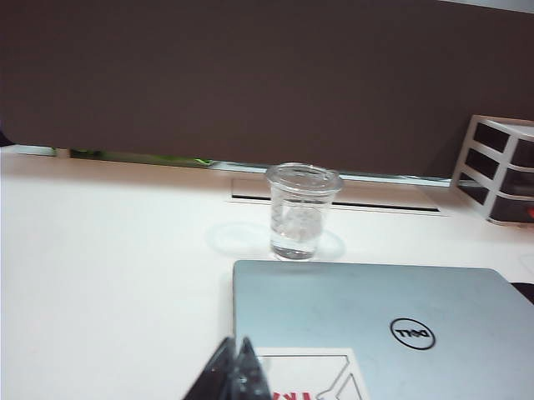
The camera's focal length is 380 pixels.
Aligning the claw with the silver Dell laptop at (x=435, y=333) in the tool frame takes 15.5 cm right and 19.7 cm down.
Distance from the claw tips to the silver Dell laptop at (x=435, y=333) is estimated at 31.1 cm.
